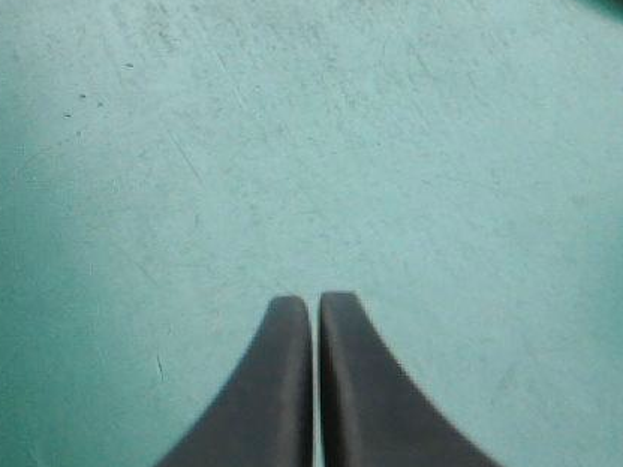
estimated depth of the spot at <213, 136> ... 14 inches
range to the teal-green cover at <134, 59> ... 15 inches
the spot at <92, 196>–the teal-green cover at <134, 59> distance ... 3 inches
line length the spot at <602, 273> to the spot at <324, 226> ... 5 inches
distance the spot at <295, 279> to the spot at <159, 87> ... 5 inches
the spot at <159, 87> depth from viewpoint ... 15 inches
